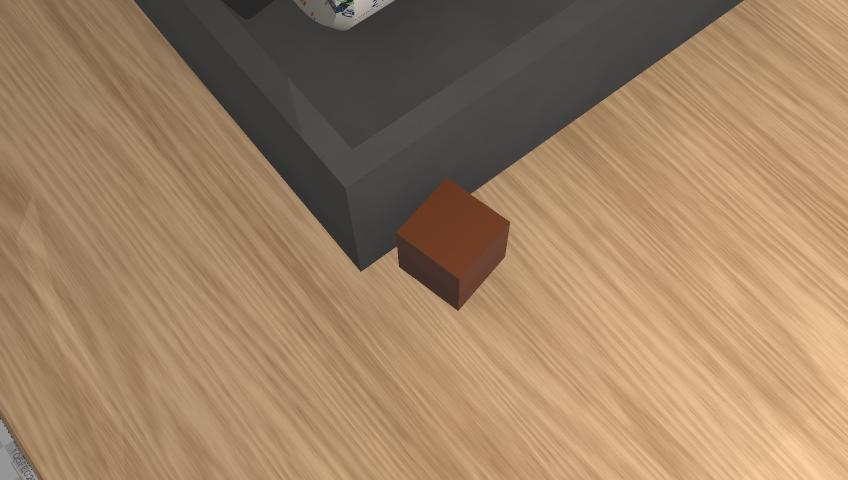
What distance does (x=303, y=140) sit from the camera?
0.355m

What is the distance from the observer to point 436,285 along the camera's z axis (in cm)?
39.7

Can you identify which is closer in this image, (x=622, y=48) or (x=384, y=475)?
(x=384, y=475)

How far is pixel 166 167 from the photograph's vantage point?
17.21 inches

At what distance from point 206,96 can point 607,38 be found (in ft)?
0.636

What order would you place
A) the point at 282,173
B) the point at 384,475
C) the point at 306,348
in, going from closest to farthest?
the point at 384,475
the point at 306,348
the point at 282,173

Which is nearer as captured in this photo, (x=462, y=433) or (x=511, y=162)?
(x=462, y=433)

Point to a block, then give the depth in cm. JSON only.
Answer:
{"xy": [452, 243], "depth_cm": 38.0}

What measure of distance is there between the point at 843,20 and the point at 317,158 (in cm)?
28.9

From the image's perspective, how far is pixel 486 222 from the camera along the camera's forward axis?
0.384m

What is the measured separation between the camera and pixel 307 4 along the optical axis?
45.4cm

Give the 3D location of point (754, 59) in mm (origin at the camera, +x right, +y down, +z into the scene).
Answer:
(163, -89, 460)

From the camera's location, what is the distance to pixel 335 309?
0.404m

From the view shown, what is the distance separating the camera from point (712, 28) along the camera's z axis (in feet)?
1.538

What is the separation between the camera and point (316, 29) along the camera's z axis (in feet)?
1.537

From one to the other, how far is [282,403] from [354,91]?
0.513 feet

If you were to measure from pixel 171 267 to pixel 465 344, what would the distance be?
0.135 meters

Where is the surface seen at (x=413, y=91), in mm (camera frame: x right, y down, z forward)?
(-5, -72, 451)
